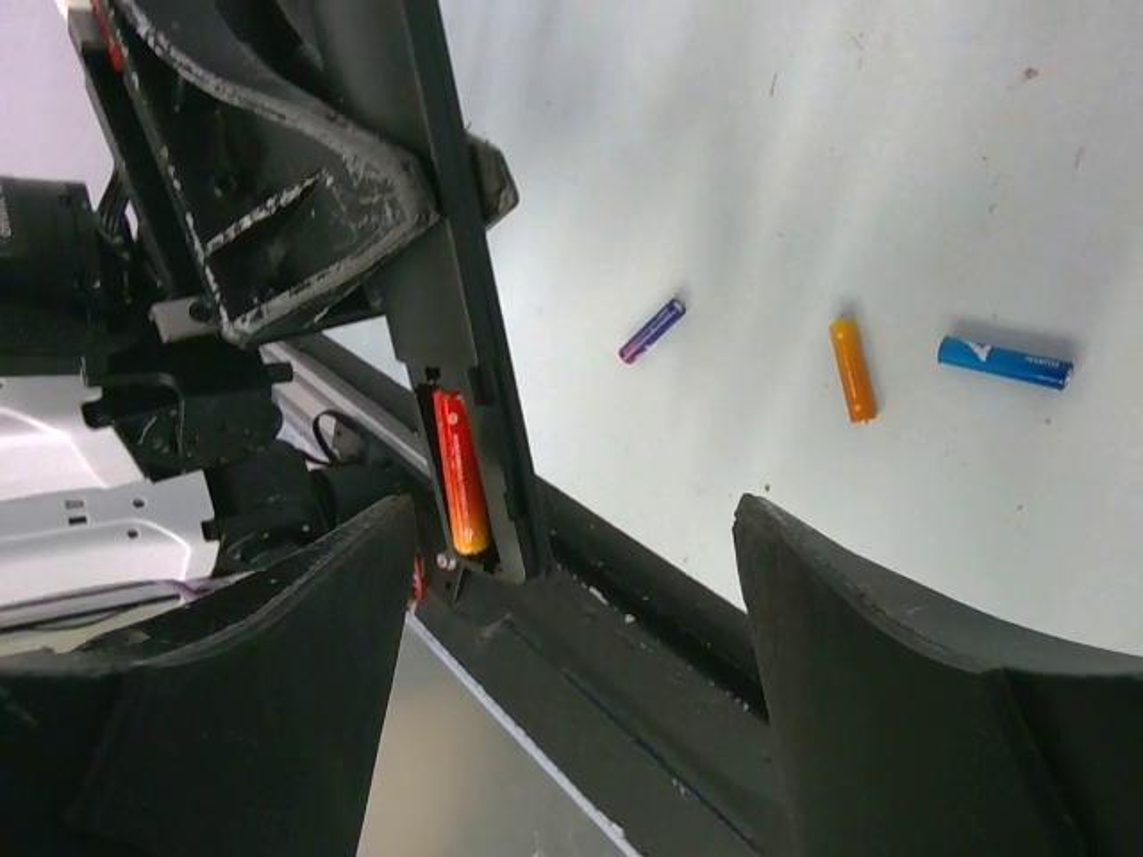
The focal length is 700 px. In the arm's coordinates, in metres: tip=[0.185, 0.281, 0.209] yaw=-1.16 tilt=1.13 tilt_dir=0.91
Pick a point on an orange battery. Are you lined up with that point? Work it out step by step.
Orange battery: pixel (843, 331)
Spot straight below the gripper: (912, 481)
Gap right in the picture ≈ -0.022 m
Gap up in the picture ≈ 0.063 m
Picture right, in the arm's axes = (cos(yaw), sin(yaw)) = (cos(-1.16), sin(-1.16)) = (0.399, -0.917)
Picture up, in the arm's axes = (-sin(yaw), cos(yaw)) = (0.917, 0.399)
Move = gap right × picture right + gap up × picture up = -0.022 × (0.399, -0.917) + 0.063 × (0.917, 0.399) = (0.049, 0.045) m
New position = tip + move = (0.185, 0.281) + (0.049, 0.045) = (0.234, 0.326) m
Distance to move = √(0.049² + 0.045²) = 0.067 m
Lined up (within 0.02 m)? 0.067 ≥ 0.02, so no
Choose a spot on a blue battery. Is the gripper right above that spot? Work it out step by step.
Blue battery: pixel (958, 352)
Spot straight below the gripper: (912, 481)
Gap right in the picture ≈ 0.022 m
Gap up in the picture ≈ 0.049 m
Picture right, in the arm's axes = (cos(yaw), sin(yaw)) = (cos(-1.16), sin(-1.16)) = (0.399, -0.917)
Picture up, in the arm's axes = (-sin(yaw), cos(yaw)) = (0.917, 0.399)
Move = gap right × picture right + gap up × picture up = 0.022 × (0.399, -0.917) + 0.049 × (0.917, 0.399) = (0.054, -0.001) m
New position = tip + move = (0.185, 0.281) + (0.054, -0.001) = (0.239, 0.280) m
Distance to move = √(0.054² + (-0.001)²) = 0.054 m
Lined up (within 0.02 m)? 0.054 ≥ 0.02, so no
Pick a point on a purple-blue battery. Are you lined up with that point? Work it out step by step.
Purple-blue battery: pixel (661, 322)
Spot straight below the gripper: (912, 481)
Gap right in the picture ≈ -0.117 m
Gap up in the picture ≈ 0.079 m
Picture right, in the arm's axes = (cos(yaw), sin(yaw)) = (cos(-1.16), sin(-1.16)) = (0.399, -0.917)
Picture up, in the arm's axes = (-sin(yaw), cos(yaw)) = (0.917, 0.399)
Move = gap right × picture right + gap up × picture up = -0.117 × (0.399, -0.917) + 0.079 × (0.917, 0.399) = (0.026, 0.139) m
New position = tip + move = (0.185, 0.281) + (0.026, 0.139) = (0.211, 0.420) m
Distance to move = √(0.026² + 0.139²) = 0.141 m
Lined up (within 0.02 m)? 0.141 ≥ 0.02, so no
